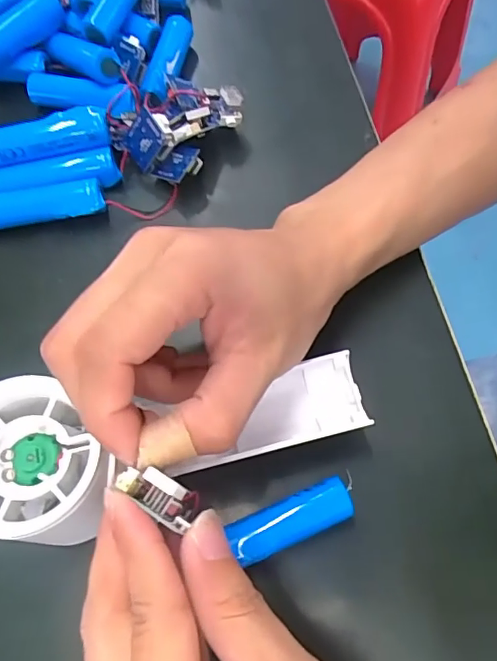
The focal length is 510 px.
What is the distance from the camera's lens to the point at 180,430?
0.168 meters

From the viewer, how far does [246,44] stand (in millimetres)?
356

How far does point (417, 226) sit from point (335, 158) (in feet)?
0.317

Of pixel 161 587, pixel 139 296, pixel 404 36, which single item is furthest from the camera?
pixel 404 36

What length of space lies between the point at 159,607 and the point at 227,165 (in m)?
0.256

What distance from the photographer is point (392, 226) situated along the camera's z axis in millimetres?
237

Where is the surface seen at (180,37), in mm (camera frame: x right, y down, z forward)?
(-41, -182, 337)

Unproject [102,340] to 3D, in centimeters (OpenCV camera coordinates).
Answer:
(-4.4, 0.4, 15.9)

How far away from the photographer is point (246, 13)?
37.8 cm

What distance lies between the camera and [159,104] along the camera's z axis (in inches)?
12.49

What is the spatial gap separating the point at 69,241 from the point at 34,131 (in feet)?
0.200

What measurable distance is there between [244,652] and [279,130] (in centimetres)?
29.0

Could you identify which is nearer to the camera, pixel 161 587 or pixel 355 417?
pixel 161 587

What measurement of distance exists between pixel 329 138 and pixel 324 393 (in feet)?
0.589

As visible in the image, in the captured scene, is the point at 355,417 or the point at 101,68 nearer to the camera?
the point at 355,417

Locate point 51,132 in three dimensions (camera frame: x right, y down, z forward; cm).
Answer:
(-10.5, -10.6, 29.2)

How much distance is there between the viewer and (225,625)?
142mm

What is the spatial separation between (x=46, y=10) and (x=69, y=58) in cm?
3.0

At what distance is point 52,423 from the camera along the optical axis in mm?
199

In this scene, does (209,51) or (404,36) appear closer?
(209,51)

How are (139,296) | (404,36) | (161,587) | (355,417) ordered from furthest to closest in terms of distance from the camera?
(404,36), (355,417), (139,296), (161,587)

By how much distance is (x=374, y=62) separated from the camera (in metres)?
1.417

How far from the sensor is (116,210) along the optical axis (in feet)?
0.963
